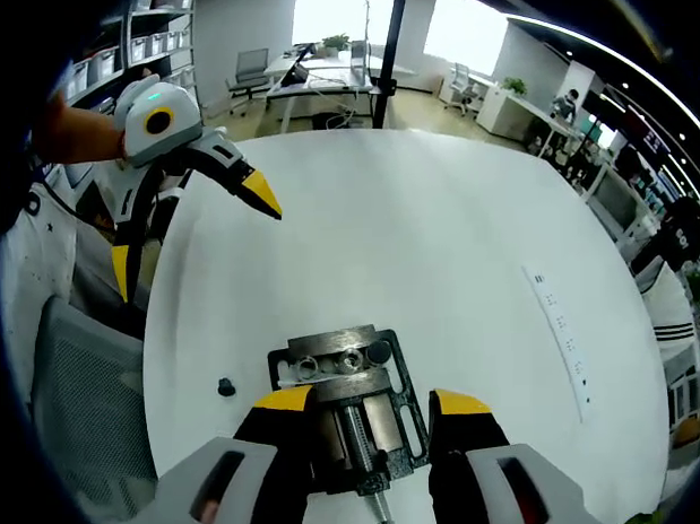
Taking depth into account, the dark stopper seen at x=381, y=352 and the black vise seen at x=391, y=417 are 64 millimeters apart.
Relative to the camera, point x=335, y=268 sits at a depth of 291 millimeters.
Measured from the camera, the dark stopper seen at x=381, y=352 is 179 millimeters away.
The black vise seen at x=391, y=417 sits 174 millimeters from the camera.
